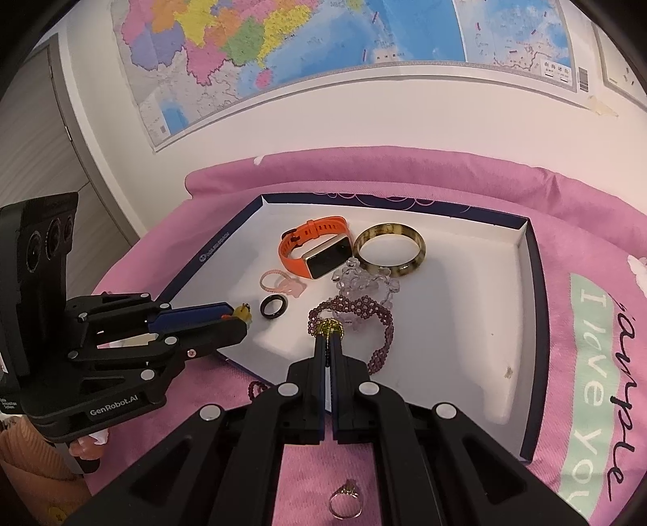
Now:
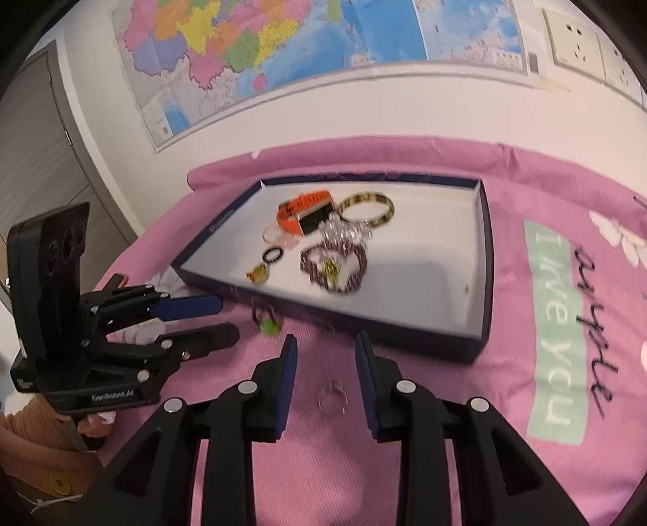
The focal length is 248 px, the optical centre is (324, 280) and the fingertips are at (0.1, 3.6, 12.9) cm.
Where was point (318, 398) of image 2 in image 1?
[330, 500]
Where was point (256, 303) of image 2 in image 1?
[252, 381]
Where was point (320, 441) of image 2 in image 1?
out of view
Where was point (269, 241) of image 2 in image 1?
[268, 287]
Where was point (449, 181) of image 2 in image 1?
[490, 216]
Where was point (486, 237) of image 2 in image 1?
[538, 305]
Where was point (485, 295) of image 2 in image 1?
[533, 384]
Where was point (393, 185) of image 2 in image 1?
[422, 215]
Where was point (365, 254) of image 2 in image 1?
[391, 319]
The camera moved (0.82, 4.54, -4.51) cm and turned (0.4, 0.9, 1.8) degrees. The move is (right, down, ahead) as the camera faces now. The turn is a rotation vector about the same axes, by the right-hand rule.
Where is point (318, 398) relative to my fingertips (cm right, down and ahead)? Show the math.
In image 1: (330, 500)
Lens distortion: too large to triangulate
Depth ≈ 13.8 cm
Right of the camera ≈ -0.4 cm
Down from the camera ≈ 7.1 cm
From the fingertips = (right, down, depth) − fingertips = (-0.4, 7.1, 13.8) − (0.1, 3.6, 12.9) = (-0.5, 3.5, 0.9) cm
Between the fingers? no
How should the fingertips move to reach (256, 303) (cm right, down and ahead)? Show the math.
In image 1: (252, 381)
Lens distortion: small
Without the rotation = (252, 381) rotated by (-0.4, -0.9, -1.8) degrees = (251, 386)
Parallax in y = 386 − 303 = 83 px
Pixels from centre = 386 − 280 = 106 px
Depth = (focal length × move down − pixels from centre × move ahead) ÷ parallax = (248 × 4.54 − 106 × (-4.51)) ÷ 83 = (1125.92 − (-478.06)) ÷ 83 = 1603.98 ÷ 83 = 19.3 cm
Right of the camera ≈ -5.5 cm
Down from the camera ≈ 1.9 cm
From the fingertips = (right, down, depth) − fingertips = (-5.5, 1.9, 19.3) − (0.1, 3.6, 12.9) = (-5.6, -1.7, 6.4) cm
Between the fingers? no
